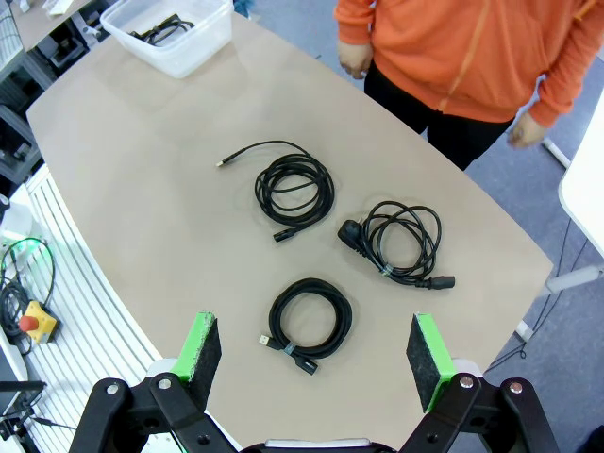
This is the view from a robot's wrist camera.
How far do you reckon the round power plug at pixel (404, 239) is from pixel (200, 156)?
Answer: 394 mm.
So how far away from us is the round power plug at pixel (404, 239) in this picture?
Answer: 545 mm.
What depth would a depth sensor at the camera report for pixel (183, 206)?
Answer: 580 mm.
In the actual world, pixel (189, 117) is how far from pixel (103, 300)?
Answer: 452 mm.
